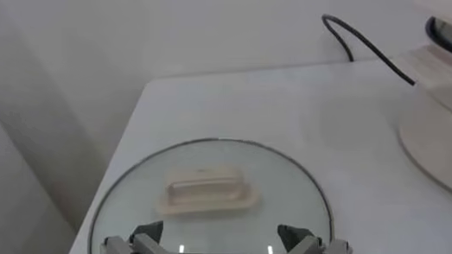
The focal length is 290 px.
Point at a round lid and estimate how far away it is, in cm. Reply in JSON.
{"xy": [223, 209], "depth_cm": 33.5}
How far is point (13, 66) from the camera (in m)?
0.65
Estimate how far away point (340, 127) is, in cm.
44.9
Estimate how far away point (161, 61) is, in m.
0.64
